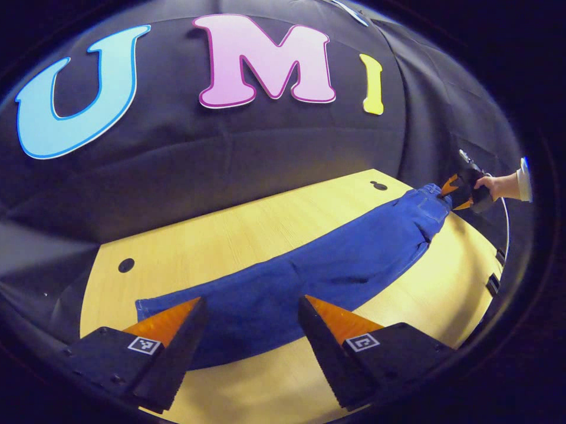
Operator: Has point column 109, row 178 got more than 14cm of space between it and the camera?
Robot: Yep.
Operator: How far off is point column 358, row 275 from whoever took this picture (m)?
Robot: Point column 358, row 275 lies at roughly 0.332m from the camera.
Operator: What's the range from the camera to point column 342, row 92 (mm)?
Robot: In this image, the depth of point column 342, row 92 is roughly 411mm.
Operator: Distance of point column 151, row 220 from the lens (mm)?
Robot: Seen from the camera, point column 151, row 220 lies at a depth of 442mm.
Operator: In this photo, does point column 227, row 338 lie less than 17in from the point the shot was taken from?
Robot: Yep.
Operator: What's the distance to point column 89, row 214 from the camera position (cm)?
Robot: Seen from the camera, point column 89, row 214 lies at a depth of 30.1cm.
